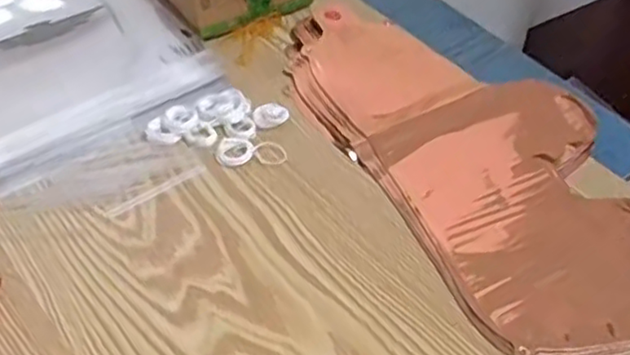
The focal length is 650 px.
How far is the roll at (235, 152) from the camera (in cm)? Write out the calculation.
Opposite edges: (215, 152), (254, 152)
Actual size: about 3.1 cm
Size in the image = 254 - 215 = 39 px
Depth = focal length * actual size / size in the image = 650 * 3.1 / 39 = 51.7 cm
